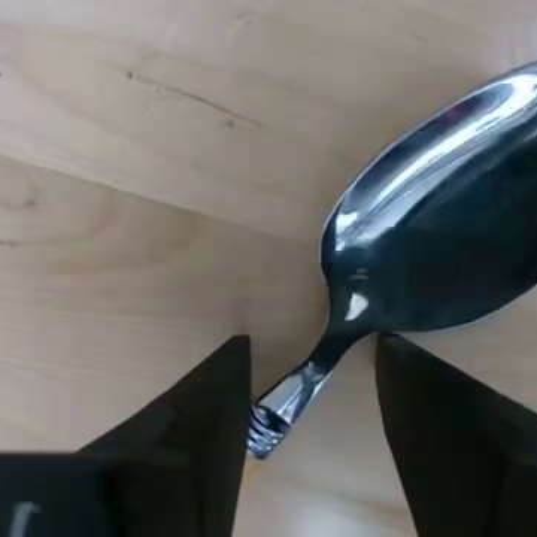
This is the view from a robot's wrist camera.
Before grasping the spoon seen at (485, 187), what lateral and vertical alignment move is needed? Use centimeters. Answer: Approximately 2.9 centimeters to the right and 4.0 centimeters up.
